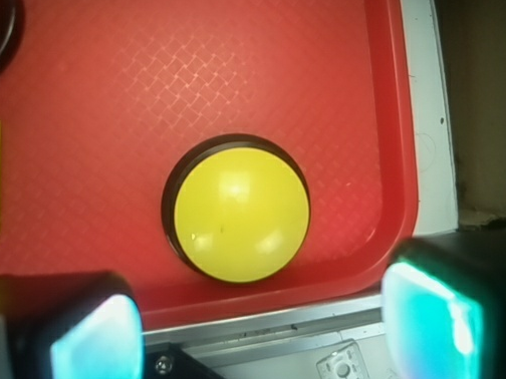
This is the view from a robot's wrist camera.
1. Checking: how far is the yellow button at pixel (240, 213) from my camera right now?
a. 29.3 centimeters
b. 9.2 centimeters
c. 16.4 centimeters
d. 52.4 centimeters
c
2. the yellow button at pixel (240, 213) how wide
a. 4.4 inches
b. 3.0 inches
b
